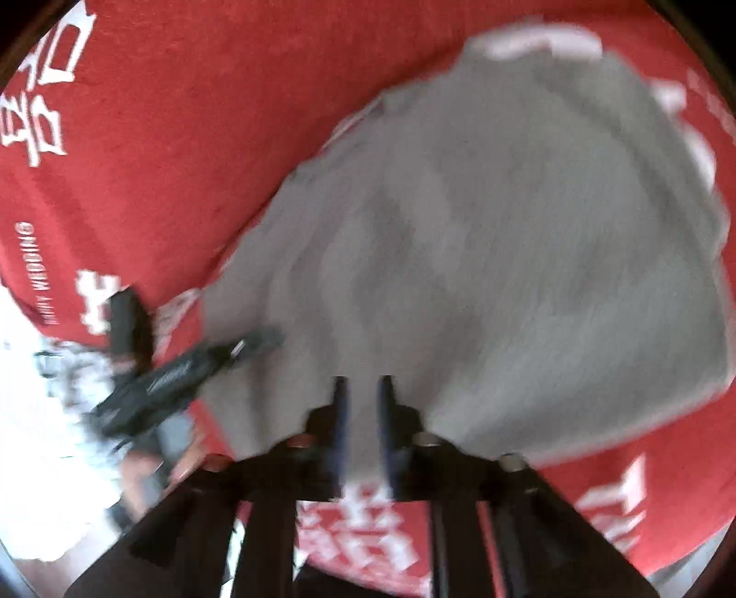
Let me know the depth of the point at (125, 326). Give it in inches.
approx. 6.1in
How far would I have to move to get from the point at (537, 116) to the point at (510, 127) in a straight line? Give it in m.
approx. 0.024m
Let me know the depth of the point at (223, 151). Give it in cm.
approx. 19.4cm
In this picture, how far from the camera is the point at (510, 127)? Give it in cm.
approx. 14.8cm
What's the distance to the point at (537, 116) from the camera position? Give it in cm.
approx. 13.5cm
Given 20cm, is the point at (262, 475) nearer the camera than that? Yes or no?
yes
